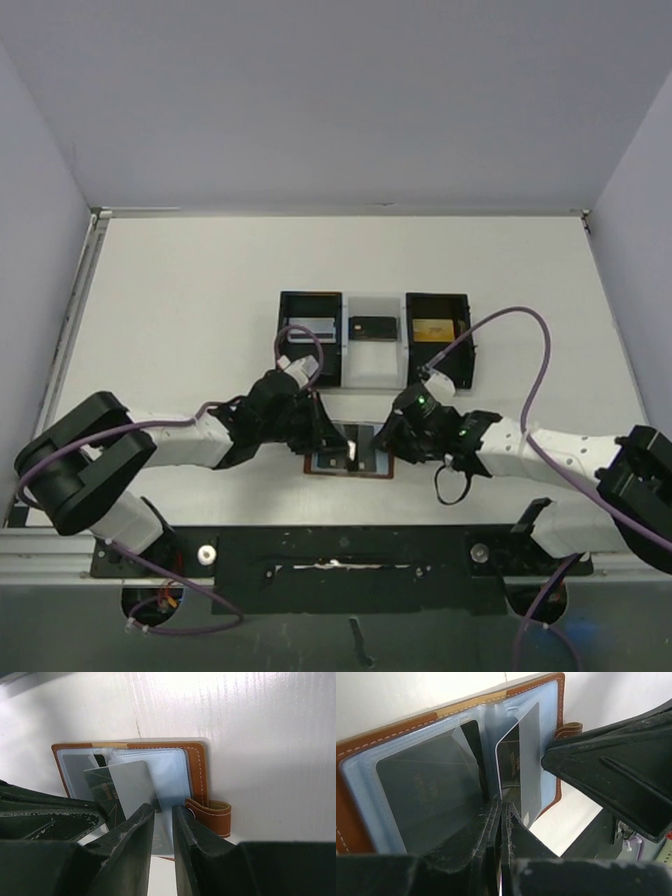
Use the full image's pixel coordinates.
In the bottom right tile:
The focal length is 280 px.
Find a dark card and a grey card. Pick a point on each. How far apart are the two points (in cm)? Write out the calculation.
Dark card: at (421, 793), depth ~ 12.8 cm
Grey card: at (521, 754), depth ~ 16.3 cm
Difference across the image ~ 5.1 cm
Depth difference = 16.3 - 12.8 = 3.5 cm
Distance = sqrt(difference across the image**2 + depth difference**2) = sqrt(5.1**2 + 3.5**2) = 6.2 cm
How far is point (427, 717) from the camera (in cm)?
12.4
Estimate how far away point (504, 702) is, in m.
0.150
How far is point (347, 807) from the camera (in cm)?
11.1
